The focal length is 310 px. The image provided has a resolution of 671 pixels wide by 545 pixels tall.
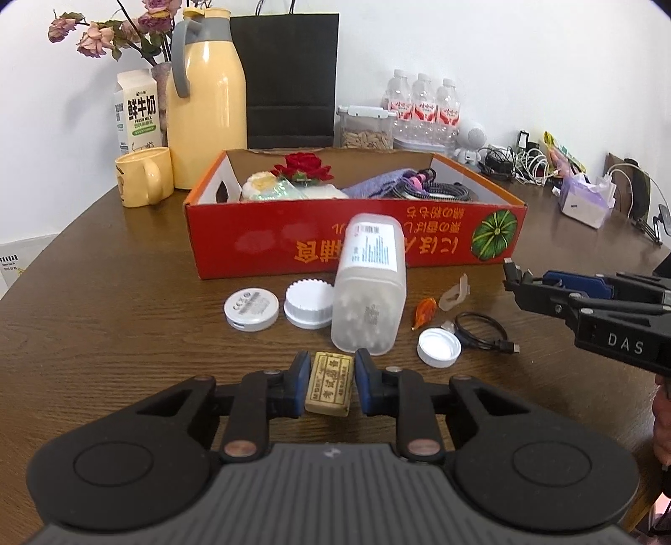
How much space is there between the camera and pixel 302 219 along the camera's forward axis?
0.245 m

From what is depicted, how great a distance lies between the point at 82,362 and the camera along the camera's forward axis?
172 millimetres

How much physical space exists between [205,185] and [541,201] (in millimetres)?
668

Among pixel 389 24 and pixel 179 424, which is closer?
pixel 179 424

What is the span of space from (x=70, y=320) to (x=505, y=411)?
31.4cm

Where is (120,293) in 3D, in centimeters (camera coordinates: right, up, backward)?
(-19.7, -1.2, -24.2)

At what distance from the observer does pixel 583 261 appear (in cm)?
35.1

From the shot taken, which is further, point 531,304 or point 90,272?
point 90,272

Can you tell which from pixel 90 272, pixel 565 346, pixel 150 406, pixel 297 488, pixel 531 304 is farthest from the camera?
pixel 90 272

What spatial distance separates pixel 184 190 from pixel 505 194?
480 millimetres

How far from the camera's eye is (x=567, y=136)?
74.0 centimetres

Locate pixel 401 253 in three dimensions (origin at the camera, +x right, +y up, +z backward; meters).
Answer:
(0.042, 0.017, -0.194)

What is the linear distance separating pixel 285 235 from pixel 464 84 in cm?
72.6

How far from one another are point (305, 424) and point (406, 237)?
7.20 inches

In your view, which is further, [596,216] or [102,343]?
[596,216]

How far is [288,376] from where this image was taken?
0.356 ft

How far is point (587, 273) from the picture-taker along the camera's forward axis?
0.321m

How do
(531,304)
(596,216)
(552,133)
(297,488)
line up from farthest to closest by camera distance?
(552,133)
(596,216)
(531,304)
(297,488)

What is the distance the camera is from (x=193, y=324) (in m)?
0.218

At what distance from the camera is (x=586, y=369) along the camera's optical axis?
188 millimetres

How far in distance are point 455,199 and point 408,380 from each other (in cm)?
26.3

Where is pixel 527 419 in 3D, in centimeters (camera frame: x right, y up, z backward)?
(4.9, -3.5, -6.2)

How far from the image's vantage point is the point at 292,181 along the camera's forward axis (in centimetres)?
31.7
